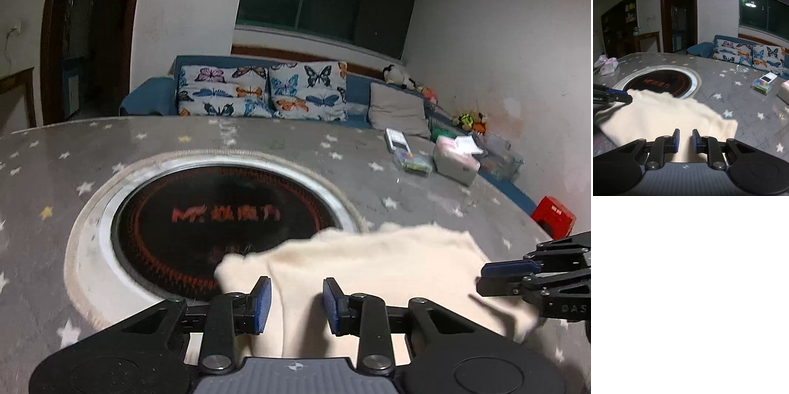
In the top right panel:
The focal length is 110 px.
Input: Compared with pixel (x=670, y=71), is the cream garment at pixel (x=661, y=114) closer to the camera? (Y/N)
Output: Y
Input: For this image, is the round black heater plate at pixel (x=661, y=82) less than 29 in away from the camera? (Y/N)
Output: Y
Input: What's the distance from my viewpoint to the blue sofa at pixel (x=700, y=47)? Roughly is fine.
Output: 144 cm
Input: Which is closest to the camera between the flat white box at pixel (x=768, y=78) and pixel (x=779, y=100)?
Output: Pixel (x=779, y=100)
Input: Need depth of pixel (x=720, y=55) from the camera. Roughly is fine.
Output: 162 cm
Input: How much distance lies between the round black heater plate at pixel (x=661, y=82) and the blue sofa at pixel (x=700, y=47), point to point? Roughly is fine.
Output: 127 cm
